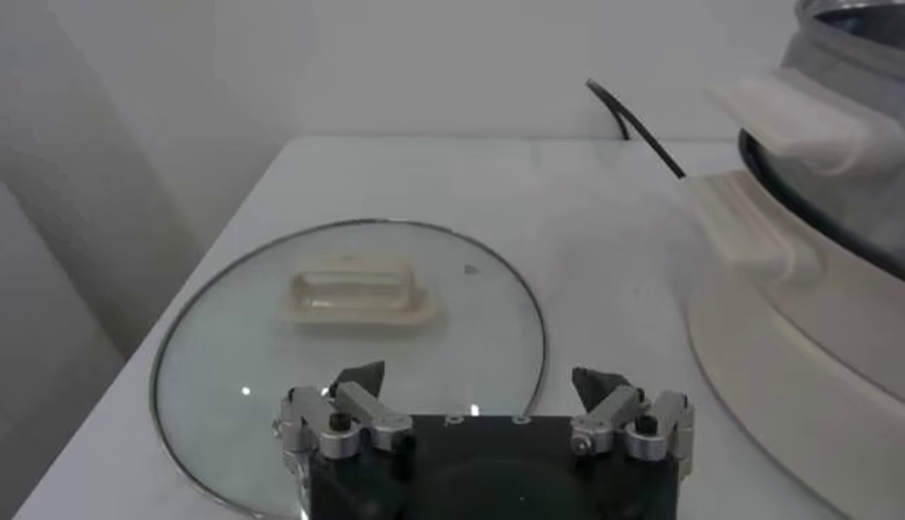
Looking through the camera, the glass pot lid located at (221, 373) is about 12.2 inches away.
